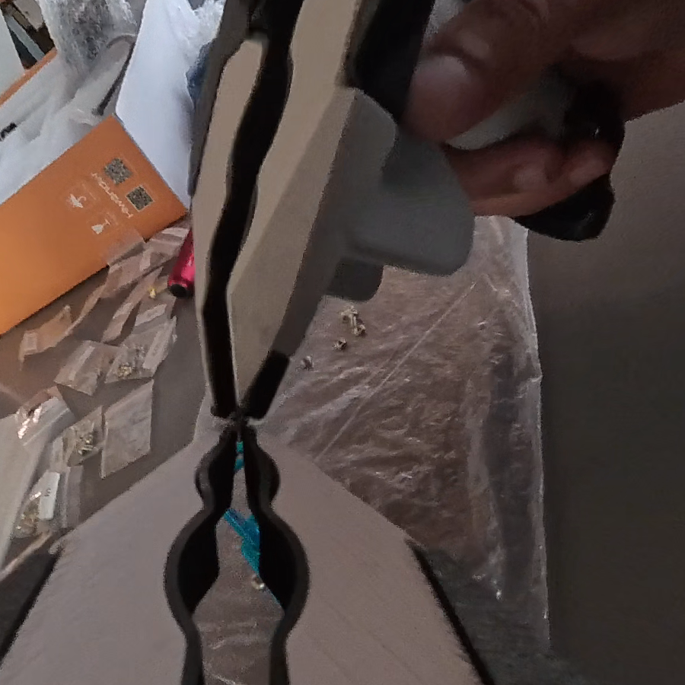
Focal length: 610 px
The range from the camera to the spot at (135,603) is 7.5 cm.
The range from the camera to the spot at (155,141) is 49.3 cm.
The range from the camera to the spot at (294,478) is 11.1 cm.
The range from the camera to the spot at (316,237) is 13.3 cm.
